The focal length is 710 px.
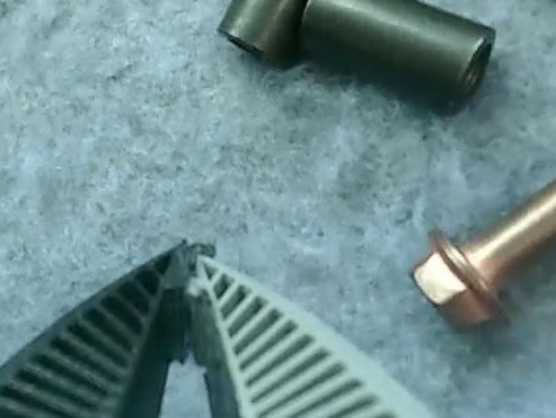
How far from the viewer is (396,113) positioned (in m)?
0.146

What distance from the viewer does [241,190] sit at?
0.509 ft

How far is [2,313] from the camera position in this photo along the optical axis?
173 millimetres

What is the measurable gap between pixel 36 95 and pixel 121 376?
10.0cm

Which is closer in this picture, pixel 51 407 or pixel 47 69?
pixel 51 407

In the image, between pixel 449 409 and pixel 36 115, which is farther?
pixel 36 115

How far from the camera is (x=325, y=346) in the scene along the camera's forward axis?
4.12 inches

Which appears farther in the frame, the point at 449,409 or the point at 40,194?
the point at 40,194

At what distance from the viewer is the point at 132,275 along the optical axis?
12.1cm

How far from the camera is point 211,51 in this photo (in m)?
0.160

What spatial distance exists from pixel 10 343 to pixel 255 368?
95mm

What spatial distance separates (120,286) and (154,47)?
0.070 metres

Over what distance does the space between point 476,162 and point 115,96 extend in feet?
0.275

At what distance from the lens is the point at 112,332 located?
10.7cm

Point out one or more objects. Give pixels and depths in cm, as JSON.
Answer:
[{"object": "bolt", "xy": [456, 282], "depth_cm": 12.6}]

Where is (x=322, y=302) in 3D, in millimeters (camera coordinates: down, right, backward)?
(19, 9, -148)

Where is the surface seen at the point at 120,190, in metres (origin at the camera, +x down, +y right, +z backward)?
(-0.004, -0.037, -0.165)

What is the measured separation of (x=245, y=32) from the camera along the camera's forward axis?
14.2 centimetres
